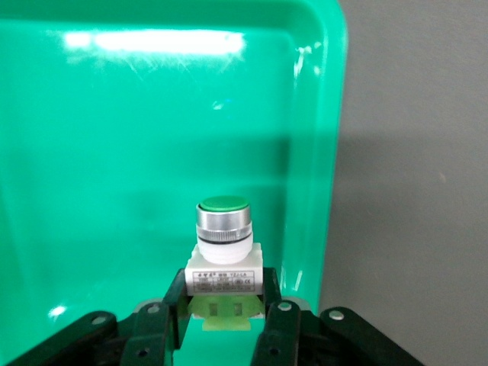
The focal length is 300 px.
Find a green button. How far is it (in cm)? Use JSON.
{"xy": [221, 203], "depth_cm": 14.6}
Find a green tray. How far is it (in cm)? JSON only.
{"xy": [145, 108], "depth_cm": 20.3}
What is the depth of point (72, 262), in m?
0.238
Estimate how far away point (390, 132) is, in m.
0.213
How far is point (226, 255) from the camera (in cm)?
13.9
